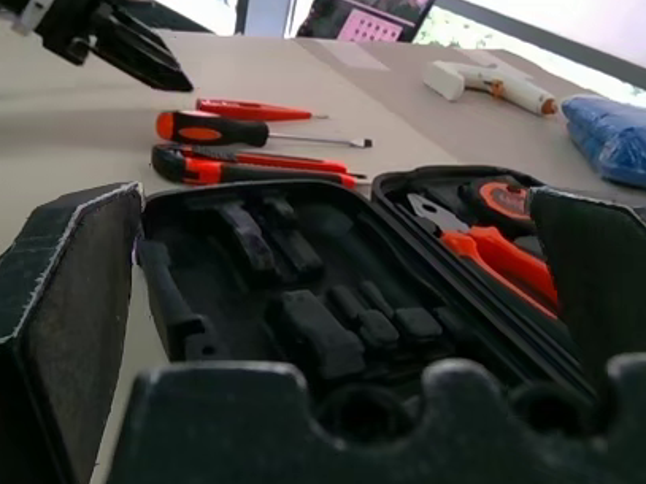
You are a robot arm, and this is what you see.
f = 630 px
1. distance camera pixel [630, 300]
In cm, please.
7.8 centimeters
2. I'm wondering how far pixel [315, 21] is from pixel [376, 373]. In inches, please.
42.5 inches
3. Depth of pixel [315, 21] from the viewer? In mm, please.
1223 millimeters
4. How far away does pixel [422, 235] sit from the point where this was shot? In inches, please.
13.5 inches
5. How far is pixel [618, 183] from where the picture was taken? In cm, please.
55.7 centimeters
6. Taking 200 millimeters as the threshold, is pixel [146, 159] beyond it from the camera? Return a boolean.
true
